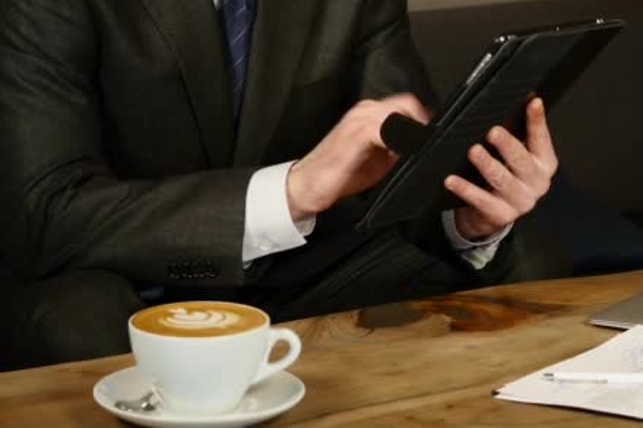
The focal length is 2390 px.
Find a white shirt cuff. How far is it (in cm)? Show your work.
Position in the image: (271, 216)
Endpoints: (268, 254), (272, 167)
Size in pixels = √((272 − 268)² + (254 − 167)²) = 87 px
Actual size ≈ 8.2 cm
Distance from the camera = focal length × actual size ÷ size in pixels = 2390 × 8.2 ÷ 87 = 225.3 cm
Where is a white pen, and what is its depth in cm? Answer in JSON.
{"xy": [626, 377], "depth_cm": 183.8}
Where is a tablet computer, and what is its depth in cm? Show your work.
Position in the image: (481, 113)
Endpoints: (358, 224), (604, 19)
Size in pixels = √((604 − 358)² + (224 − 19)²) = 320 px
Actual size ≈ 26.7 cm
Distance from the camera = focal length × actual size ÷ size in pixels = 2390 × 26.7 ÷ 320 = 199.4 cm
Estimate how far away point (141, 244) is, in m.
2.242
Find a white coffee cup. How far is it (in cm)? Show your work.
Position in the image: (206, 352)
Endpoints: (133, 354), (298, 352)
Size in pixels = √((298 − 133)² + (354 − 352)²) = 165 px
Actual size ≈ 11.9 cm
Distance from the camera = focal length × actual size ÷ size in pixels = 2390 × 11.9 ÷ 165 = 172.4 cm
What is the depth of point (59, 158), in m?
2.275
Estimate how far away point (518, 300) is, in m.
2.091
